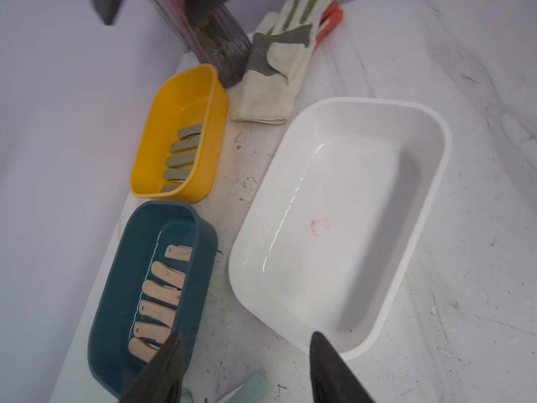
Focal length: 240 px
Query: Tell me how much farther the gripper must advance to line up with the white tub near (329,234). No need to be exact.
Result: Around 190 millimetres
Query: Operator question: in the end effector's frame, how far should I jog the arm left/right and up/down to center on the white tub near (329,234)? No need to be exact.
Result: Right 100 millimetres; down 71 millimetres
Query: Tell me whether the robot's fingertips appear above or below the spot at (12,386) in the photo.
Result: Above
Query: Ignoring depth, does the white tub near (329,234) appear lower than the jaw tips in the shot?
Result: No
